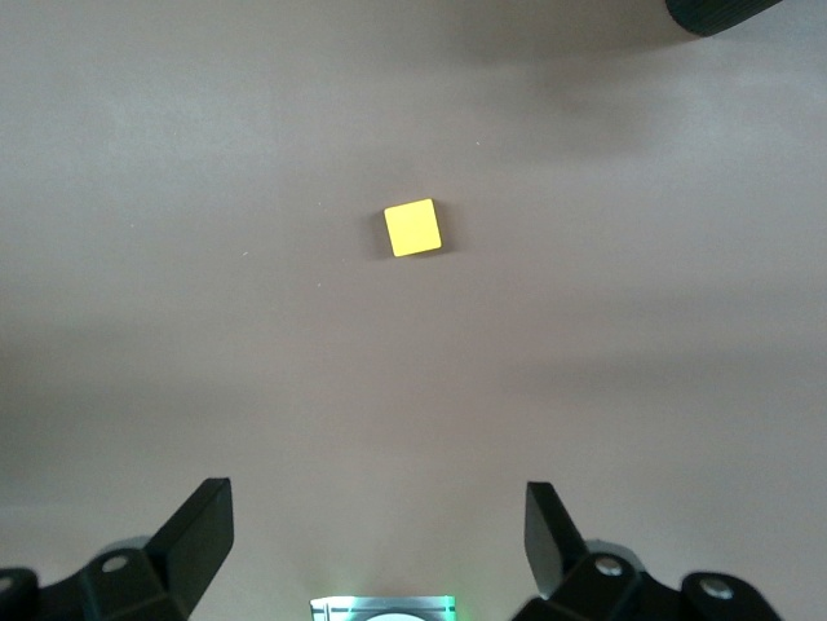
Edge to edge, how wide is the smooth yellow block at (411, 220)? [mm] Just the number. 49
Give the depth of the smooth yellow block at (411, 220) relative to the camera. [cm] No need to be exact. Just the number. 50
